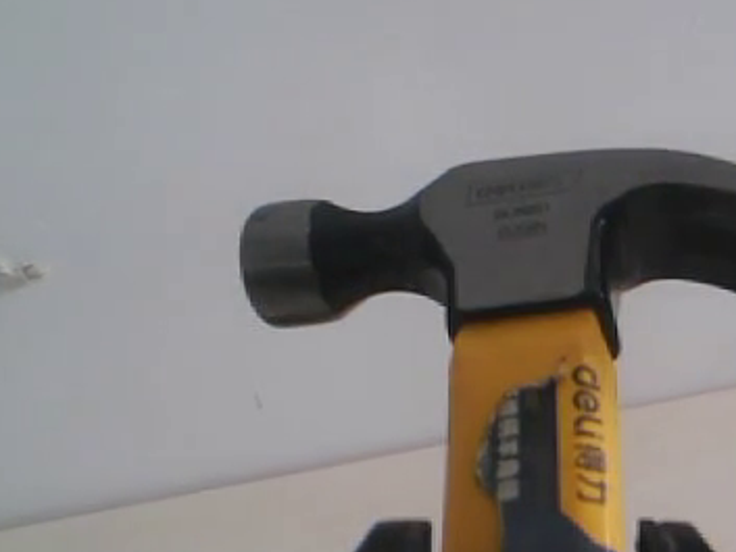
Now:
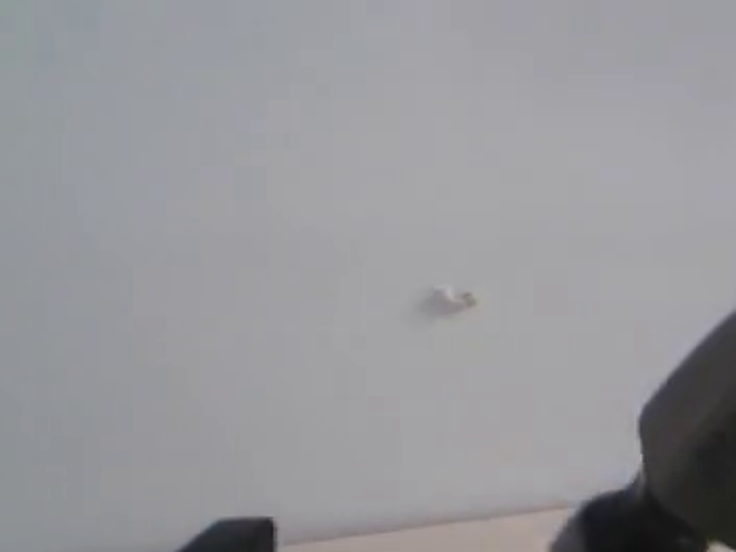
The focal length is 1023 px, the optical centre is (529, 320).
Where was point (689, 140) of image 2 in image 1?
[253, 95]
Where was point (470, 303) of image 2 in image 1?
[31, 276]
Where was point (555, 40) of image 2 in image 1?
out of view
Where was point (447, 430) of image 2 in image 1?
[36, 417]
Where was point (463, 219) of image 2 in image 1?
[1, 184]
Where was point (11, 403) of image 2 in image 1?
out of view
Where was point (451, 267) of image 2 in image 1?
out of view
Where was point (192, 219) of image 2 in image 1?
out of view
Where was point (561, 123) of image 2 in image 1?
[97, 76]
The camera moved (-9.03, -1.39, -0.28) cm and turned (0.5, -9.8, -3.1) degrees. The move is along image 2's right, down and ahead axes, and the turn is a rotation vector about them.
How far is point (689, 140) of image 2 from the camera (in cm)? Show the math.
Match in image 1: (253, 95)
Lens distortion: small
Without the rotation = (253, 95) rotated by (-0.5, 9.8, 3.1) degrees = (446, 101)
Disparity in x = 446 - 689 = -243 px
Pixels from centre = 446 - 529 = -83 px
Depth = (focal length × move right - pixels from centre × move ahead) / disparity = (1023 × (-9.03) - (-83) × (-0.28)) / (-243) = (-9237.69 - 23.24) / (-243) = -9260.93 / (-243) = 38.1 cm
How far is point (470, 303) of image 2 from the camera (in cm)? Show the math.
Match in image 1: (31, 276)
Lens distortion: small
Without the rotation = (31, 276) rotated by (-0.5, 9.8, 3.1) degrees = (235, 267)
Disparity in x = 235 - 470 = -235 px
Pixels from centre = 235 - 529 = -294 px
Depth = (focal length × move right - pixels from centre × move ahead) / disparity = (1023 × (-9.03) - (-294) × (-0.28)) / (-235) = (-9237.69 - 82.32) / (-235) = -9320.01 / (-235) = 39.7 cm
